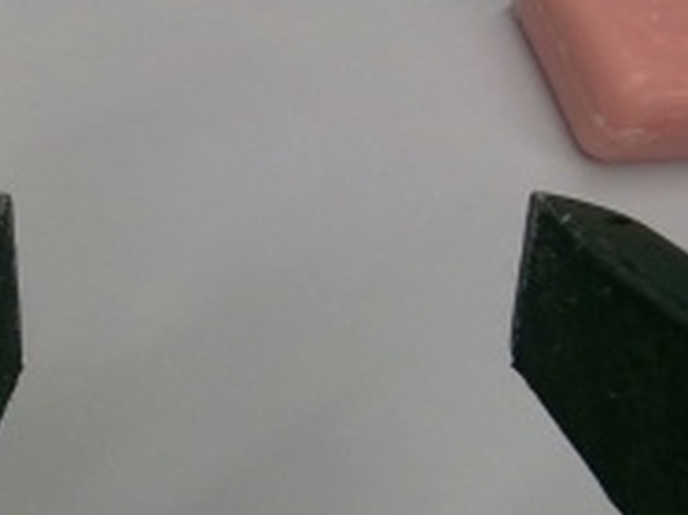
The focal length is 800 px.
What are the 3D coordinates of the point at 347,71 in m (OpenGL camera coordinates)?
(0.000, 0.058, -0.253)

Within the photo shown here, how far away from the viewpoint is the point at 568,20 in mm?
246

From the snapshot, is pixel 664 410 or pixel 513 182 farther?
pixel 513 182

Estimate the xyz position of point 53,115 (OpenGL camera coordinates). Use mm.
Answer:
(-86, 42, -225)

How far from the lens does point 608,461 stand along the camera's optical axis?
9.3 cm

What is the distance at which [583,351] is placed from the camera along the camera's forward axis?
9.6 centimetres

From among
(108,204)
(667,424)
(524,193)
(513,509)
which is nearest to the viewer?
(667,424)

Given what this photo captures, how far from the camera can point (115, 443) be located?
17.8 cm

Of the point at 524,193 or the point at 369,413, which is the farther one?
the point at 524,193

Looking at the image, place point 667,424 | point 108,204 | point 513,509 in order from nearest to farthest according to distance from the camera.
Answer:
point 667,424
point 513,509
point 108,204

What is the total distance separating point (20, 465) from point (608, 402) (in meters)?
0.130

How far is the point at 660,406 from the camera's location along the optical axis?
85 mm

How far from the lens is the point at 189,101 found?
0.237 meters

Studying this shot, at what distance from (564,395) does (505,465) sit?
9.7 centimetres

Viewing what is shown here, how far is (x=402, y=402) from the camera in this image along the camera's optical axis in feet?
0.642

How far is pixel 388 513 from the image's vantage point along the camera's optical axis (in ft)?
0.594

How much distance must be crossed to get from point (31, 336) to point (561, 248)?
135 mm

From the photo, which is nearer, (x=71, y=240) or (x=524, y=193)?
(x=71, y=240)

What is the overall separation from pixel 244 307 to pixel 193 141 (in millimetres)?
56

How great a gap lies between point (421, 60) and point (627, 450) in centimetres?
18.9

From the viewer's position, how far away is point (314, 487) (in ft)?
0.594

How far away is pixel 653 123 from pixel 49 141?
0.546 feet

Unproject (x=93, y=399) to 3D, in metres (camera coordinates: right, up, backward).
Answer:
(-0.059, -0.033, -0.182)
